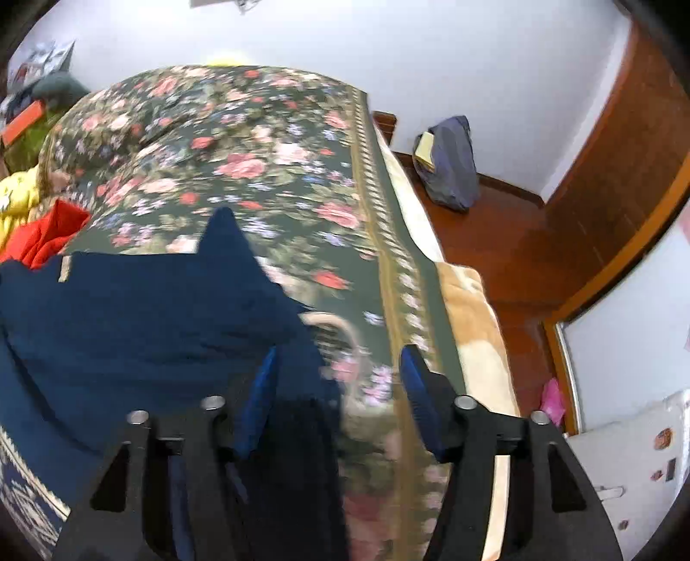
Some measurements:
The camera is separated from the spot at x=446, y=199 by 116.0 centimetres.
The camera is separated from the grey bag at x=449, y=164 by 109.6 centimetres.
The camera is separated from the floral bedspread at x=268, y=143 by 35.0 centimetres.
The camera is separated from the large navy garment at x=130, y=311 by 13.4 centimetres.
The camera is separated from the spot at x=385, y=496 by 11.8 centimetres.
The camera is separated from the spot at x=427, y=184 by 119.6 centimetres.
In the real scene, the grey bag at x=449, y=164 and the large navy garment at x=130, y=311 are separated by 131.4 centimetres, point to point.
